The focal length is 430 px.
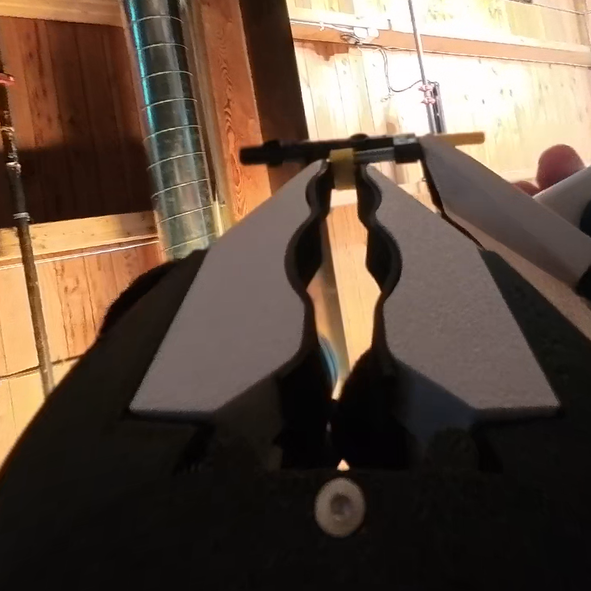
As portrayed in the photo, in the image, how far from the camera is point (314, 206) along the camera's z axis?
108mm

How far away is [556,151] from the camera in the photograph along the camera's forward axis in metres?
0.14

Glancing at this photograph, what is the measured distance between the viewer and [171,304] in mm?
87

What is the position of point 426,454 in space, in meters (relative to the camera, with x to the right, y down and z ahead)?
(0.019, 0.020, 0.062)

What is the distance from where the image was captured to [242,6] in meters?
2.08

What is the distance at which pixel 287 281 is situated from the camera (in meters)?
0.09

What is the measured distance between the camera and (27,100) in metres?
2.27

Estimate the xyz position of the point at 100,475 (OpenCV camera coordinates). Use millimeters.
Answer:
(-24, 22, 66)

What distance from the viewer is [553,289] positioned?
119 mm

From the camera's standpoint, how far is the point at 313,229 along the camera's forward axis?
102mm

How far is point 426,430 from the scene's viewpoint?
0.244 ft

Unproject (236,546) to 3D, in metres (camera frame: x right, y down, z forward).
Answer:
(-0.005, 0.026, 0.054)
